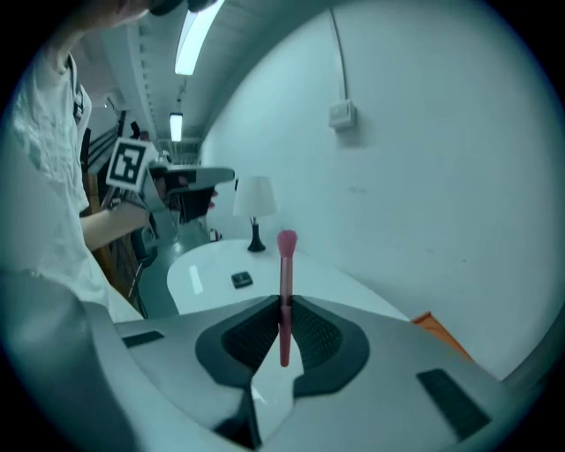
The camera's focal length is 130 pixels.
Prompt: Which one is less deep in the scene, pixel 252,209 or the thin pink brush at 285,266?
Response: The thin pink brush at 285,266.

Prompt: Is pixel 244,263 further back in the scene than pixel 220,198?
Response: No.

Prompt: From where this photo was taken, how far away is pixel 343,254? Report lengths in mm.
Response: Around 496 millimetres.

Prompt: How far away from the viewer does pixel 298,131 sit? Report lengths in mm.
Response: Around 552 millimetres.

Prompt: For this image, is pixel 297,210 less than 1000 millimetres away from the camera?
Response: Yes.

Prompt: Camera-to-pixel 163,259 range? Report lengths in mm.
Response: Around 1927 millimetres.

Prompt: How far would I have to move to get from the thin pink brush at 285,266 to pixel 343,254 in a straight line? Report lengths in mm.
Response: Around 455 millimetres.

